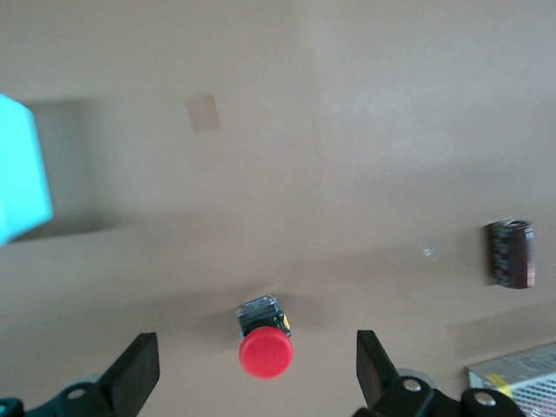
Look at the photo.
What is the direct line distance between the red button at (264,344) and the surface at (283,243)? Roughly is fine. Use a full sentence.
The direct distance between the red button at (264,344) and the surface at (283,243) works out to 9 centimeters.
